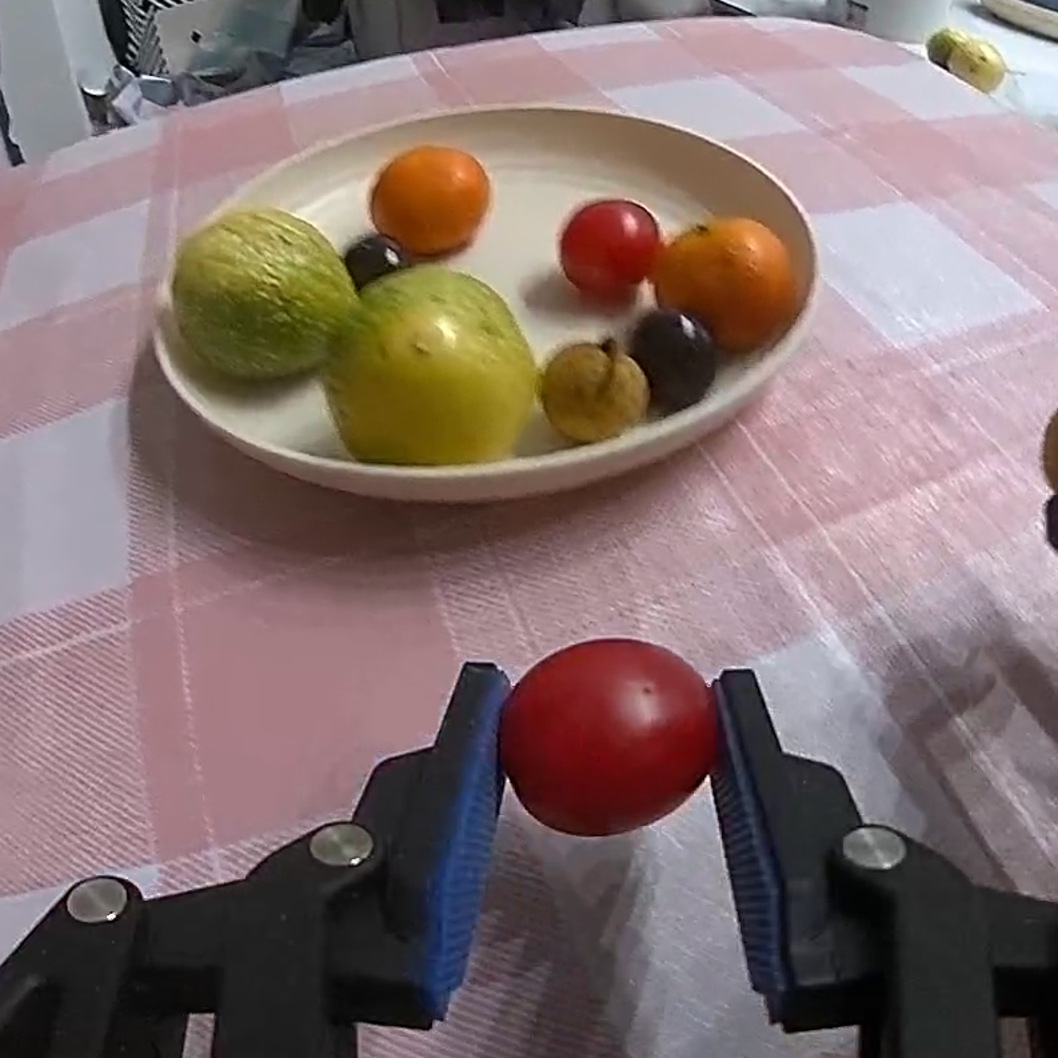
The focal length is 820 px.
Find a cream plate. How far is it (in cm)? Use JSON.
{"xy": [551, 155], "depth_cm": 33.1}
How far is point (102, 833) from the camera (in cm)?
14.7
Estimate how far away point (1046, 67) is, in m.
0.83
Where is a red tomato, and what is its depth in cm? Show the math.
Pixel: (611, 727)
Edges: (511, 783), (707, 685)
Apparent size = √((707 - 511)² + (783 - 685)²) = 219 px
Physical size ≈ 3.0 cm
Distance from the camera = focal length · physical size / apparent size = 820 · 3.0 / 219 = 11.2 cm
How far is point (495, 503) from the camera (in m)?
0.21
